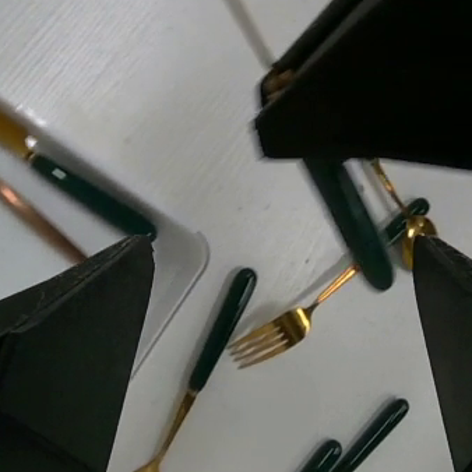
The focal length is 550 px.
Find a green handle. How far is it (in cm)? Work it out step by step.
Pixel: (242, 288)
Opposite edges: (195, 391), (250, 269)
Span in pixels = sqrt((250 - 195)^2 + (391 - 269)^2) = 134 px
True span: about 8.4 cm
Depth = focal length * true span / span in pixels = 550 * 8.4 / 134 = 34.5 cm
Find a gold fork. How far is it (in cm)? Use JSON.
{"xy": [278, 334], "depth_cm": 36.9}
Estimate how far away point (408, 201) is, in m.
0.430
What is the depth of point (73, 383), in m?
0.101
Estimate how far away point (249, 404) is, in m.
0.363
